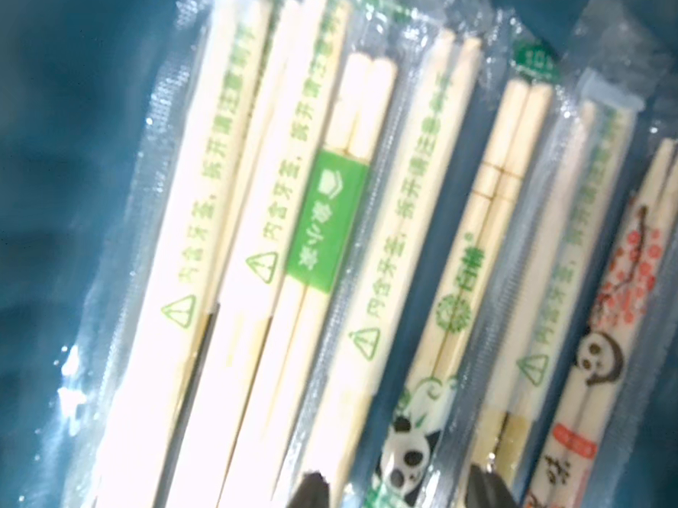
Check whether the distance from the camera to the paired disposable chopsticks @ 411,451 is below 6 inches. Yes.
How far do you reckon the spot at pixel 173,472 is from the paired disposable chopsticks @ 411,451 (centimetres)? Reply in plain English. The vector from the spot at pixel 173,472 to the paired disposable chopsticks @ 411,451 has a length of 5.5 centimetres.
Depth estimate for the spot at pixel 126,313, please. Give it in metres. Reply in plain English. In camera coordinates, the spot at pixel 126,313 has a depth of 0.124 metres.
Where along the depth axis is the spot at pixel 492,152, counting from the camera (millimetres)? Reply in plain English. Measured from the camera, the spot at pixel 492,152 is 104 millimetres away.
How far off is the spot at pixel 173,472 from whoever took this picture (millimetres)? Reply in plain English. Relative to the camera, the spot at pixel 173,472 sits at a depth of 127 millimetres.
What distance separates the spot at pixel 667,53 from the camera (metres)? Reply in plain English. The camera is separated from the spot at pixel 667,53 by 0.088 metres.
